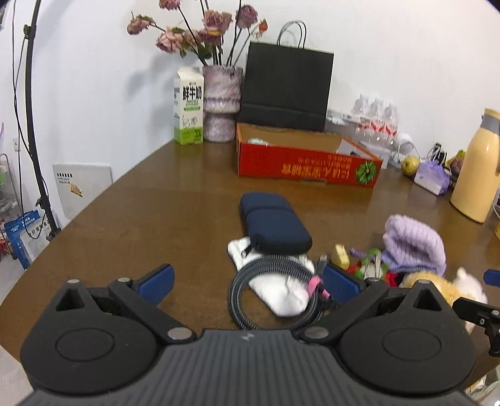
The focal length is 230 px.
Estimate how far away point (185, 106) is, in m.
0.599
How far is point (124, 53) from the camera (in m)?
0.650
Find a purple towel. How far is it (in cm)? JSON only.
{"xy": [414, 245], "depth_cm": 23.9}
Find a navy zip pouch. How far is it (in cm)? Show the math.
Pixel: (275, 230)
Edge pixels: (244, 223), (302, 223)
Size in the image = 302 − 244 = 58 px
Physical size ≈ 7.0 cm
Distance = focal length × physical size / size in the image = 230 × 7.0 / 58 = 27.8 cm
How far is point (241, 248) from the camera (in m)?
0.260
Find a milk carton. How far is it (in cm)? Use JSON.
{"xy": [188, 86], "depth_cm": 57.5}
